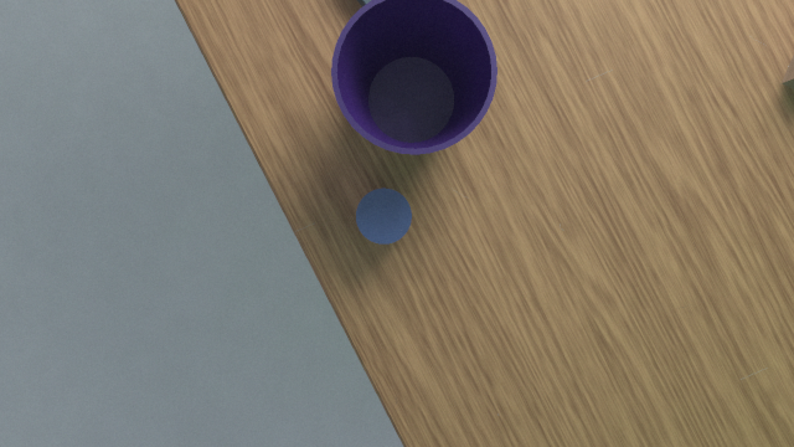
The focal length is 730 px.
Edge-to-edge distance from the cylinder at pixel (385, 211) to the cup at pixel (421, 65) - 0.9 inches
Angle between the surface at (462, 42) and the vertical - 9 deg
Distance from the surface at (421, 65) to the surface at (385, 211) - 3.9 inches
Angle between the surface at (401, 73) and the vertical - 90 deg
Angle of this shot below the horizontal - 90 deg
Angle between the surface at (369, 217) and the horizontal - 0 deg
